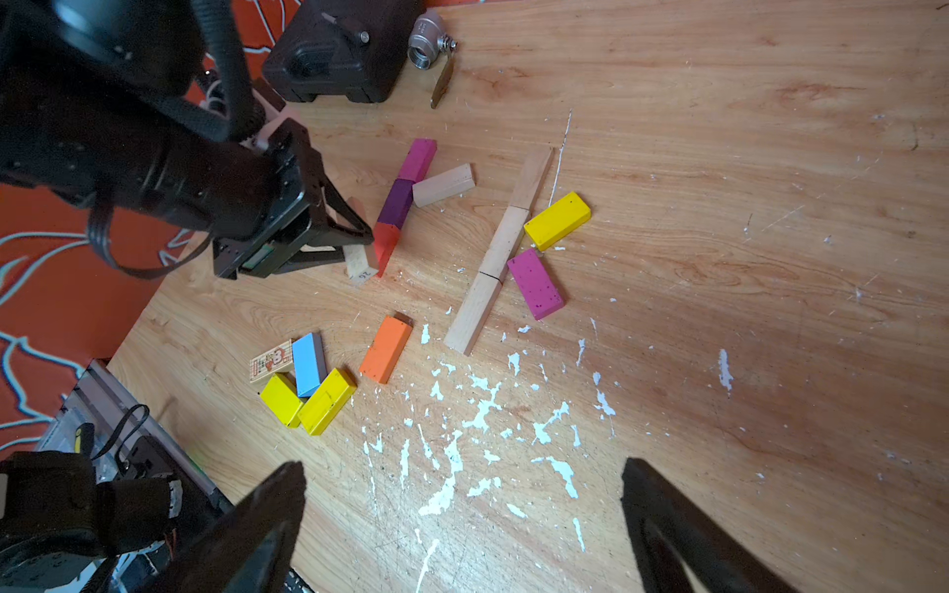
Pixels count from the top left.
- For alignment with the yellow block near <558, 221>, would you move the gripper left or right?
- Right!
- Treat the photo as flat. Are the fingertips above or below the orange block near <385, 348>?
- The fingertips appear below the orange block near <385, 348> in the photo.
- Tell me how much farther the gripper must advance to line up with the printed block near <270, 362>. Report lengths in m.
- Estimated 0.244 m.
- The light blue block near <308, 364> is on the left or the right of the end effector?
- I'm going with left.
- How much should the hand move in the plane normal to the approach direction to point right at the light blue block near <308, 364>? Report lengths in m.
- The gripper should go 0.175 m to the left and 0.145 m down.
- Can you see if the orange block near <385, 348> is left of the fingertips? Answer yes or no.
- yes
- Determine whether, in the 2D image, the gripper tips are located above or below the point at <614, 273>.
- The gripper tips appear below the point at <614, 273> in the 2D image.
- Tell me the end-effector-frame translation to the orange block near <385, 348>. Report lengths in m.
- In the tool frame, the offset from the fingertips to the orange block near <385, 348> is 0.083 m to the left, 0.115 m down and 0.216 m forward.
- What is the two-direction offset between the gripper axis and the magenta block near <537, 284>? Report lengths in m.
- To line the gripper up with the magenta block near <537, 284> in its own frame, it should move 0.065 m to the right and 0.047 m down.
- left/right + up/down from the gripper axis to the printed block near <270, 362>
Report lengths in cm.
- The sideways and vertical offset from the gripper's axis to the printed block near <270, 362> is 22.8 cm to the left and 15.5 cm down.
